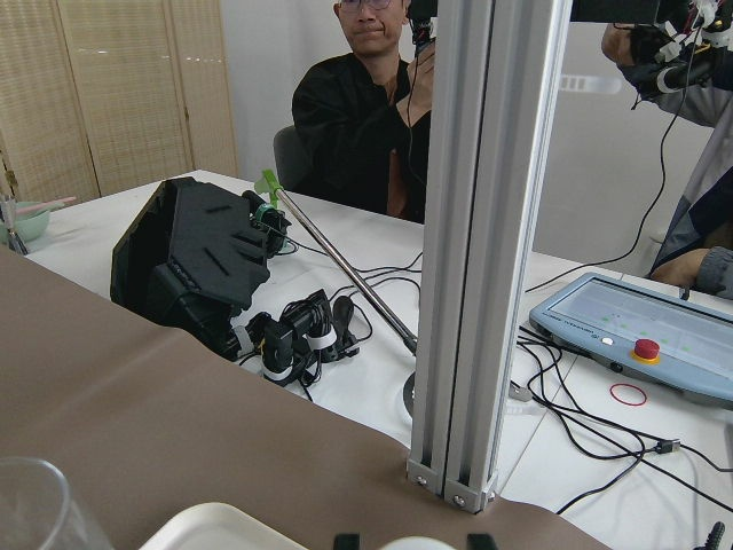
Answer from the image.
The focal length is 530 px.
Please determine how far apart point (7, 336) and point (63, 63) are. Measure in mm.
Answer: Approx. 1438 mm.
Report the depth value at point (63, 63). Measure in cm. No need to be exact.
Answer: Approx. 170 cm.
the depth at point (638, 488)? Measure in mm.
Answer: Approx. 552 mm.
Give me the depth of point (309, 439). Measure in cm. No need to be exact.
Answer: Approx. 47 cm.
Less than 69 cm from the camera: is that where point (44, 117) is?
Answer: No.
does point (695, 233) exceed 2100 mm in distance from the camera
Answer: No.
